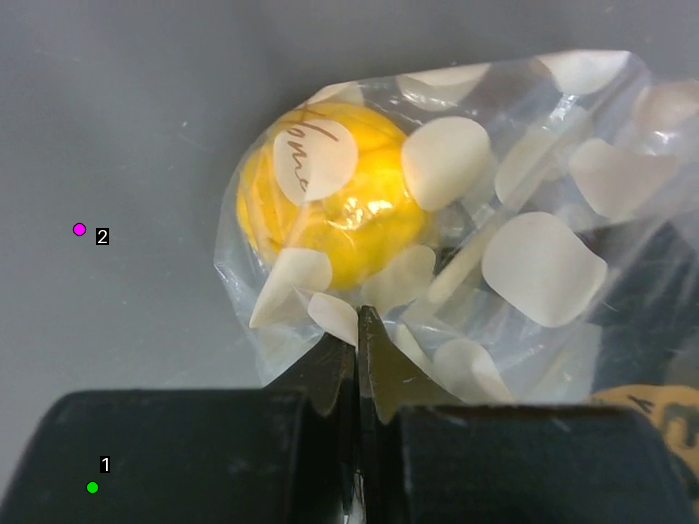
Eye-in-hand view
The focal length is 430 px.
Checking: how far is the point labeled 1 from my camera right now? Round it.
3cm.

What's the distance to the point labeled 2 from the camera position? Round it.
16cm.

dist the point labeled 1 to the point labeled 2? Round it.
15cm.

